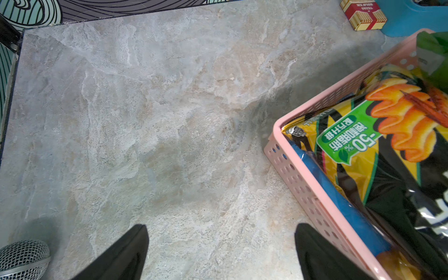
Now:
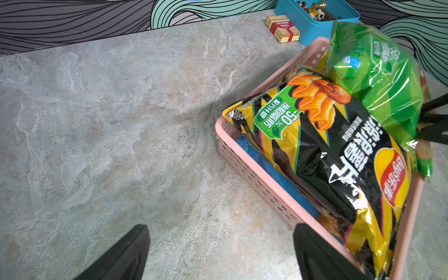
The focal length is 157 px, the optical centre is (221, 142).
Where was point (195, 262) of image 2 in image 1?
[226, 262]
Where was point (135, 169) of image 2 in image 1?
[178, 154]
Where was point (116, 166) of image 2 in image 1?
[161, 147]
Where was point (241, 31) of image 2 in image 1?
[308, 12]
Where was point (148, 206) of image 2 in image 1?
[187, 194]
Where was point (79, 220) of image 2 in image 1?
[125, 193]
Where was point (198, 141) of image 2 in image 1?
[244, 136]
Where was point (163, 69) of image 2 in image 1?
[215, 51]
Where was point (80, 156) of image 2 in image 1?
[130, 132]
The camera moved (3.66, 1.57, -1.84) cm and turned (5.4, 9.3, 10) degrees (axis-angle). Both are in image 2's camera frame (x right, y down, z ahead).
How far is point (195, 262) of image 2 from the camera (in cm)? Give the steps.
In image 1: (226, 262)
Lens distortion: small, but non-square pixels can throw off triangulation
Estimated depth ≈ 21.4 cm
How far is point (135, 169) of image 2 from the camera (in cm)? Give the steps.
In image 1: (178, 154)
Lens distortion: small
With the camera's turn undone = (178, 154) rotated by (-5.4, -9.3, -10) degrees = (153, 180)
Parallax in x = 153 − 135 = 18 px
Pixels from centre = 153 − 221 = -68 px
Depth = (focal length × move right − pixels from centre × move ahead) ÷ parallax = (157 × 3.66 − (-68) × (-1.84)) ÷ 18 = (574.62 − 125.12) ÷ 18 = 449.5 ÷ 18 = 25.0 cm
